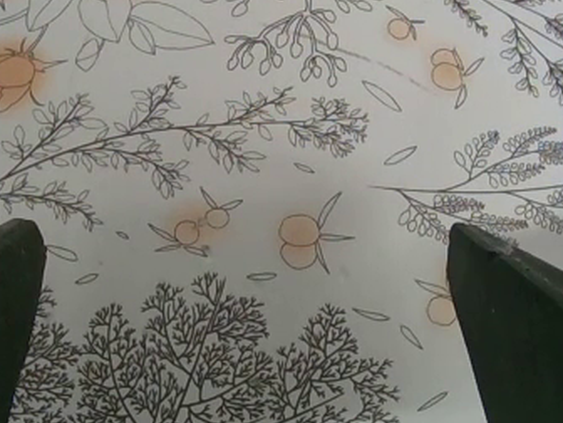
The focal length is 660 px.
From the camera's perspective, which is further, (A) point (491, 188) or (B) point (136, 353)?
(A) point (491, 188)

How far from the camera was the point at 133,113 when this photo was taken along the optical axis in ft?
0.59

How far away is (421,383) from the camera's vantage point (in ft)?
0.59

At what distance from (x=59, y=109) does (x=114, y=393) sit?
77 millimetres

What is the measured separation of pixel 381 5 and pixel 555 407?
5.32 inches

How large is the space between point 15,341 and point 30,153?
0.200 ft

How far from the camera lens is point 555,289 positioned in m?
0.10

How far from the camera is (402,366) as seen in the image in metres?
0.18

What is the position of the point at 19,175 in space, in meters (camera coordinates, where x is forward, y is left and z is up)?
(0.173, 0.071, 0.010)

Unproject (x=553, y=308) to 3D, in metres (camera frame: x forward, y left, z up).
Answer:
(0.100, -0.040, -0.014)

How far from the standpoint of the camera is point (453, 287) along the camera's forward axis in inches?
5.91

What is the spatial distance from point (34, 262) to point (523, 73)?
0.15 m

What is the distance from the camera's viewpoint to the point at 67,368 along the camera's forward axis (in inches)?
6.53

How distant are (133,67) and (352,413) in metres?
0.11

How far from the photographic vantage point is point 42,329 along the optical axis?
16.7cm

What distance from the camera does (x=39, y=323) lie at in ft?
0.55

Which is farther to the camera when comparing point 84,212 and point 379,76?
point 379,76

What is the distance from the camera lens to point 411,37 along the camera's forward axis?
7.85 inches

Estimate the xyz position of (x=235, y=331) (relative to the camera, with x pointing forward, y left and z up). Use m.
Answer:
(0.174, 0.012, -0.031)

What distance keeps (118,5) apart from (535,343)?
0.471ft
